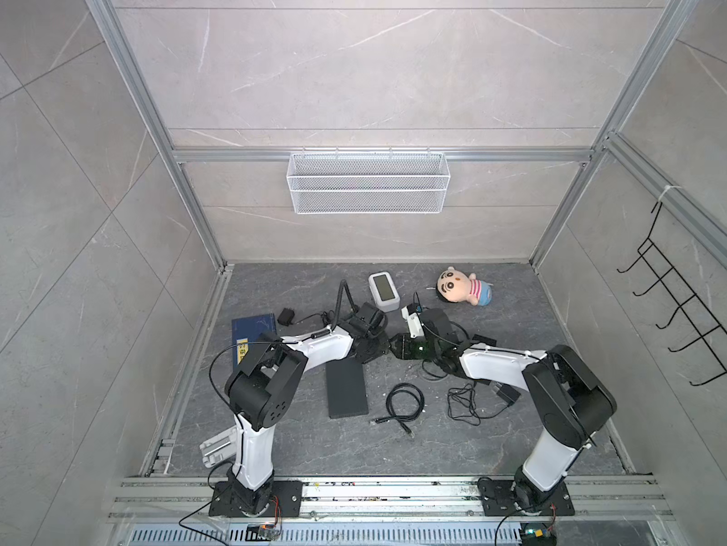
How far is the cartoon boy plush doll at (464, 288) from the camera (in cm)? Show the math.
Edges: (437, 279), (492, 298)
Physical size ≈ 18.2 cm
Size in pixels = √((492 - 437)² + (298 - 279)²) = 58 px
Focal length ≈ 330 px
Distance = focal length × physical size / size in pixels = 330 × 18.2 / 58 = 103.6 cm
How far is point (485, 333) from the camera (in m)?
1.041
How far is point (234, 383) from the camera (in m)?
0.526
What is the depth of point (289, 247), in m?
1.228
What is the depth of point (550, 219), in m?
1.134
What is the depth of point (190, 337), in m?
1.085
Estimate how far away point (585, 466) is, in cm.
80.0
